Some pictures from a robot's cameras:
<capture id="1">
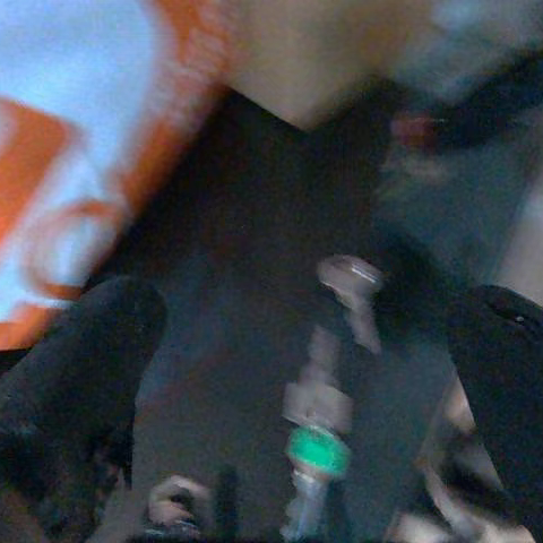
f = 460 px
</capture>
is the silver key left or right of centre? right
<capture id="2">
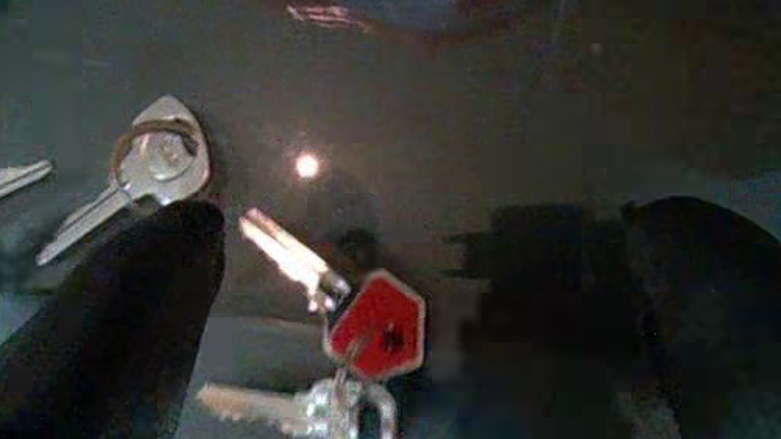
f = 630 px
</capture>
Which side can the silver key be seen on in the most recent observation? left
